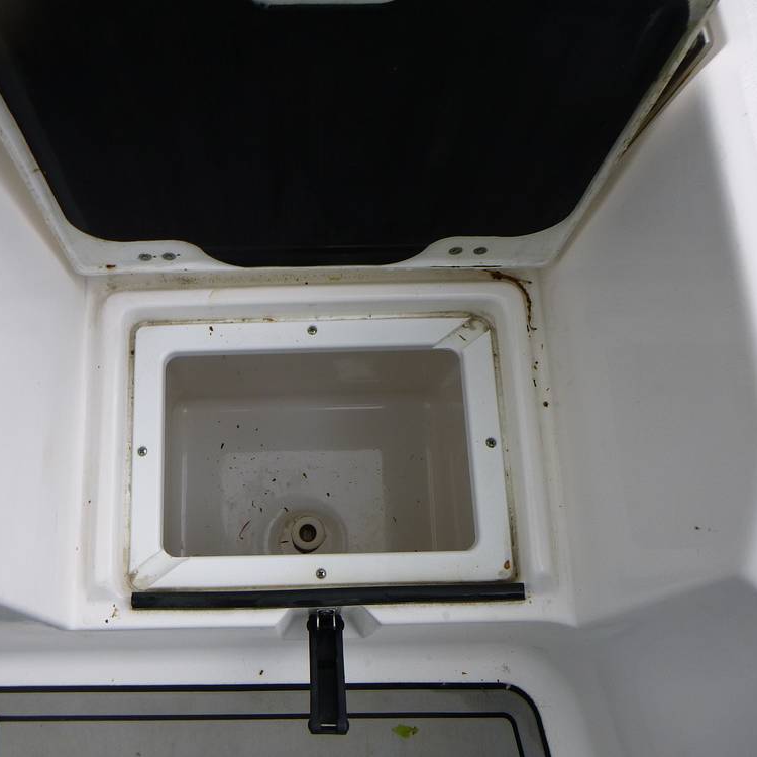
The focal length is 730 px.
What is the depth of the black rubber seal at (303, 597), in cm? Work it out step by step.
Edge pixels: (130, 602), (524, 592)
True span ≈ 34.3 cm
Span in pixels = √((524 − 130)² + (602 − 592)²) = 394 px
Depth = focal length × true span / span in pixels = 730 × 34.3 / 394 = 63.6 cm
